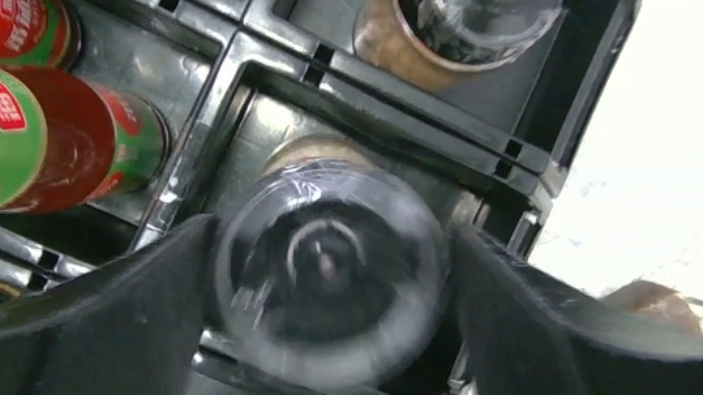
### What lateral offset separates the bottle seen at (35, 140) from the gripper's fingertips?
Left: 0.085 m

### Distance from the jaw tips to the bottle seen at (35, 140) along the approach axis?
0.016 m

